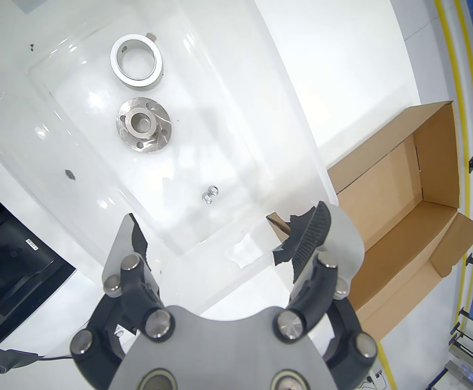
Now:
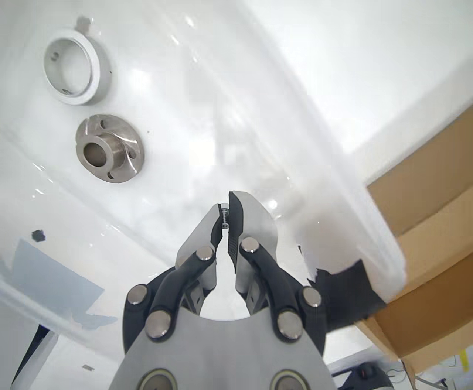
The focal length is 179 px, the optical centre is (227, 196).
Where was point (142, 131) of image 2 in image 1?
[173, 119]
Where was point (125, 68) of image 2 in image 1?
[173, 74]
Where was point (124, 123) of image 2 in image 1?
[163, 109]
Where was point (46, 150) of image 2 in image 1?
[79, 113]
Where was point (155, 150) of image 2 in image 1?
[179, 135]
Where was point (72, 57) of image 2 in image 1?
[134, 55]
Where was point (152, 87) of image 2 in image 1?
[189, 92]
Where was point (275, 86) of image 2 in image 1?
[264, 113]
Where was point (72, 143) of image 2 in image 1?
[109, 114]
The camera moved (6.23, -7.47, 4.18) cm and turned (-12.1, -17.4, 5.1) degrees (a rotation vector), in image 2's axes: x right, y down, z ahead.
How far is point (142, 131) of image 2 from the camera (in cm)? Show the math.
In image 1: (173, 119)
Lens distortion: small
Corrected for the turn = (173, 119) rotated by (12.1, 17.4, -5.1) degrees = (217, 78)
Parallax in x = 217 - 142 = 75 px
Pixels from centre = 217 - 227 = -10 px
Depth = (focal length * move right - pixels from centre * move ahead) / parallax = (179 * 6.23 - (-10) * 4.18) / 75 = (1115.17 - (-41.8)) / 75 = 1156.97 / 75 = 15.4 cm
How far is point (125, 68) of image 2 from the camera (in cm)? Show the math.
In image 1: (173, 74)
Lens distortion: too large to triangulate
Depth by eye ≈ 13.4 cm
